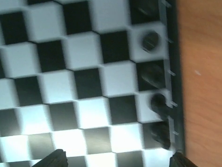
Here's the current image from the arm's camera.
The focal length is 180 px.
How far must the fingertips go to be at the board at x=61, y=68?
12.3 centimetres

